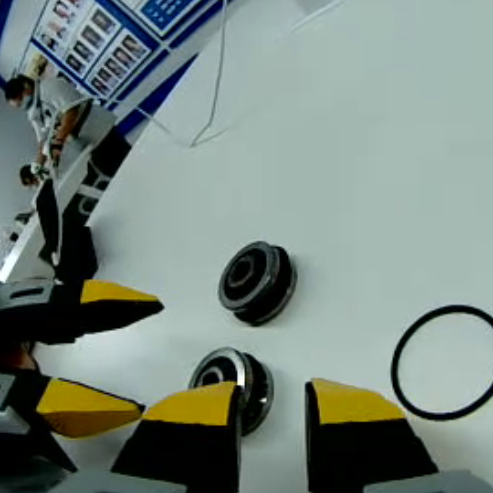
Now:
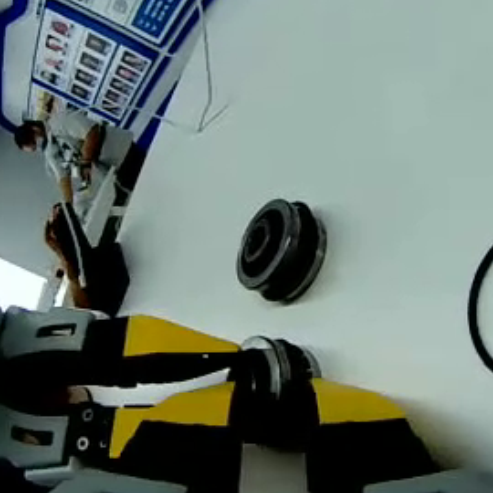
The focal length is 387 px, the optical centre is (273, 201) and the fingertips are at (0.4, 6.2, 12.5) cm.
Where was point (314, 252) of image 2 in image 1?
[286, 290]
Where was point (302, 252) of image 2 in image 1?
[276, 289]
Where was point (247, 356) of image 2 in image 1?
[218, 362]
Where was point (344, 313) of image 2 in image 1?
[297, 340]
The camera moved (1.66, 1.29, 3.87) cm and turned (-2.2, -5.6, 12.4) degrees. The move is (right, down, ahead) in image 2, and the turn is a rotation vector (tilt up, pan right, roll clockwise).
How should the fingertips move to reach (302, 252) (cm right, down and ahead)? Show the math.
Match in image 1: (276, 289)
Lens distortion: small
Without the rotation = (276, 289) rotated by (2.2, 5.6, -12.4) degrees = (331, 267)
Disparity in x = 331 − 302 = 29 px
Pixels from centre = 331 − 273 = 58 px
Depth = (focal length × move right − pixels from centre × move ahead) ÷ disparity = (387 × 1.66 − 58 × 3.87) ÷ 29 = (642.42 − 224.46) ÷ 29 = 417.96 ÷ 29 = 14.4 cm
Right of the camera = (x − centre x) × depth ÷ focal length = (302 − 273) × 14.4 ÷ 387 = 1.1 cm
Down from the camera = (y − centre y) × depth ÷ focal length = (252 − 201) × 14.4 ÷ 387 = 1.9 cm
Offset = (right, down, depth) − fingertips = (1.1, 1.9, 14.4) − (0.4, 6.2, 12.5) = (0.7, -4.3, 1.9) cm
If I closed now, would that point be between the fingertips? no
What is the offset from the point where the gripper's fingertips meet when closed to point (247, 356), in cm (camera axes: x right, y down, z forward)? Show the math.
Match in image 1: (218, 362)
Lens distortion: noticeable, but triangulation still works here
Without the rotation = (218, 362) rotated by (2.2, 5.6, -12.4) degrees = (290, 348)
Disparity in x = 290 − 247 = 43 px
Pixels from centre = 290 − 273 = 17 px
Depth = (focal length × move right − pixels from centre × move ahead) ÷ disparity = (387 × 1.66 − 17 × 3.87) ÷ 43 = (642.42 − 65.79) ÷ 43 = 576.63 ÷ 43 = 13.4 cm
Right of the camera ≈ -1.0 cm
Down from the camera ≈ 5.7 cm
Offset = (right, down, depth) − fingertips = (-1.0, 5.7, 13.4) − (0.4, 6.2, 12.5) = (-1.4, -0.5, 0.9) cm
If I closed now, would that point be between the fingertips? maybe
